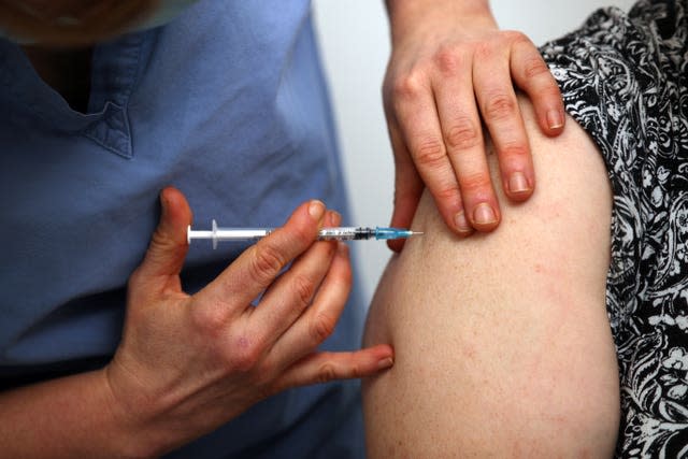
### How long would a straight line from the syringe at (324, 233) to the syringe barrel at (345, 233) be? Measure in m.
0.013 m

### From the camera, how far is the syringe?
1. 0.647 m 2. 1.329 m
1

### Find the distance between the syringe barrel and the camera.
1. 2.235 m 2. 1.205 m 3. 0.650 m
3

### Does pixel (454, 200) appear deeper in the image than pixel (399, 31)?
1. No 2. Yes
1

